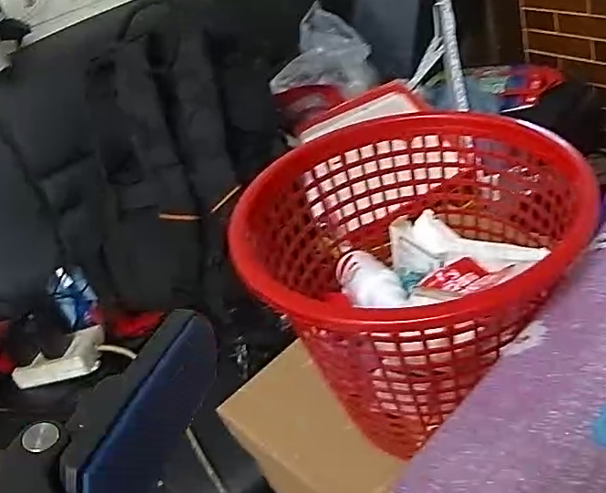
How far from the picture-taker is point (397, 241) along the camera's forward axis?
15.89 inches

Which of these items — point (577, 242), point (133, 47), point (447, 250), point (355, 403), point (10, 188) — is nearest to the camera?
point (577, 242)

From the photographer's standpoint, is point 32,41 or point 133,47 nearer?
point 133,47

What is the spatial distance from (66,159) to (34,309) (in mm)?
280

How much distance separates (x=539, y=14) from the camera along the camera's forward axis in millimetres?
1094

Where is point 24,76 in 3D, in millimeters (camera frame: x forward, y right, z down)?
(962, -562, -293)

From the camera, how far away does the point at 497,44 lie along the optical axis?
1.25m

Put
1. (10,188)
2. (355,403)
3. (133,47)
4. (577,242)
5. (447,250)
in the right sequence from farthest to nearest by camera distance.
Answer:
(10,188) → (133,47) → (447,250) → (355,403) → (577,242)

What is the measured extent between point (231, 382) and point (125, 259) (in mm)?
276

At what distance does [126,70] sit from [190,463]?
0.56 metres

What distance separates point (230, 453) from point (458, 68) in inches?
30.15

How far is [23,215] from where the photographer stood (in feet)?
3.09

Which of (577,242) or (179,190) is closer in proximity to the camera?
(577,242)

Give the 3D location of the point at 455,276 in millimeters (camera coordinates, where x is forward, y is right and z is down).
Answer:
(314, 87, 18)

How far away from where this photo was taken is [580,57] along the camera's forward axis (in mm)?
1051

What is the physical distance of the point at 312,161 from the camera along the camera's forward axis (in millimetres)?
380

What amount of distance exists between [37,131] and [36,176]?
8.1 cm

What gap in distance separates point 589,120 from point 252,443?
959 millimetres

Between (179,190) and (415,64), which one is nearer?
(179,190)

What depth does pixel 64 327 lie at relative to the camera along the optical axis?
36.12 inches

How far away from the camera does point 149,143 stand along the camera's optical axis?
0.84m

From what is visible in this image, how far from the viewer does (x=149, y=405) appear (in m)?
0.09

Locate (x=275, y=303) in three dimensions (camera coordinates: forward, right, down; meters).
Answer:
(0.261, -0.013, 0.027)
